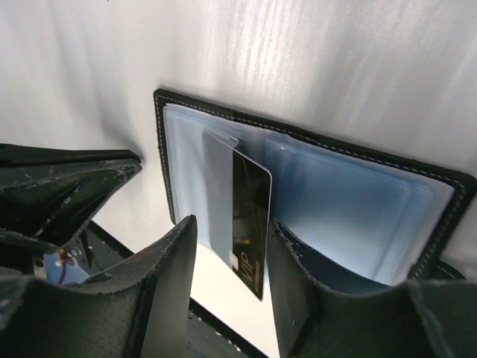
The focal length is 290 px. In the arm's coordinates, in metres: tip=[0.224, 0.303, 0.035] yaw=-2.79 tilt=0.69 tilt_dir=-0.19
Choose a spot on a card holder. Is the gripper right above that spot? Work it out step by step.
Card holder: at (381, 212)
Going straight down, the gripper lands at: (241, 212)
Gap right in the image ≈ 0.063 m
Gap up in the image ≈ 0.021 m
Image right, in the arm's axes = (cos(yaw), sin(yaw)) = (cos(-2.79), sin(-2.79)) = (-0.939, -0.344)
Image up, in the arm's axes = (-sin(yaw), cos(yaw)) = (0.344, -0.939)
Move = gap right · image right + gap up · image up = 0.063 · (-0.939, -0.344) + 0.021 · (0.344, -0.939) = (-0.052, -0.041) m
Target = tip + move = (0.224, 0.303) + (-0.052, -0.041) = (0.172, 0.262) m
Length of the move = √((-0.052)² + (-0.041)²) = 0.066 m
Lined up (within 0.02 m)? 0.066 ≥ 0.02, so no
